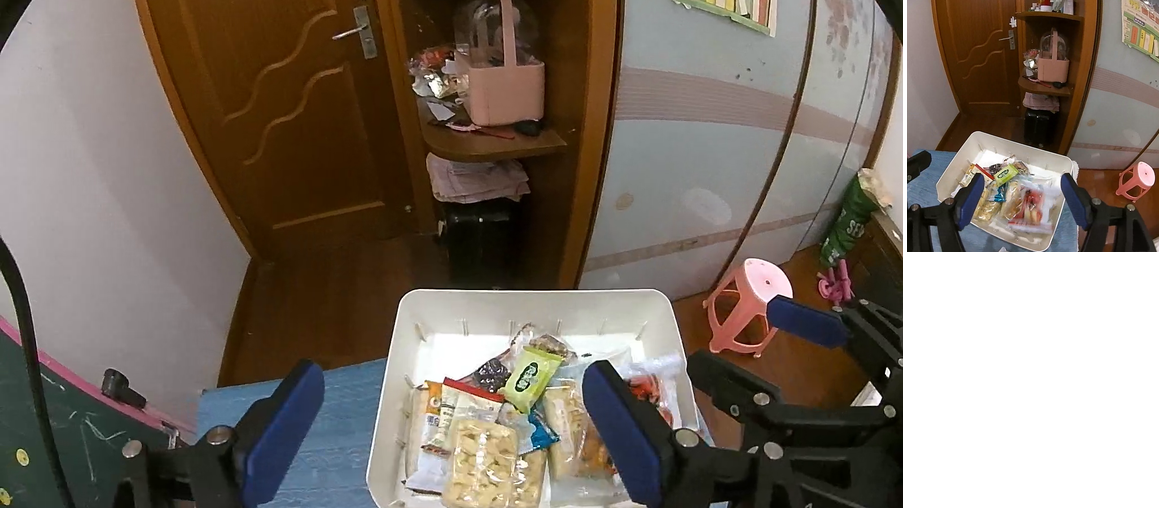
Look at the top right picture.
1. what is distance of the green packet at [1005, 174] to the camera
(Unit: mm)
Around 353 mm.
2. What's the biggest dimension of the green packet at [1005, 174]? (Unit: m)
It measures roughly 0.070 m.
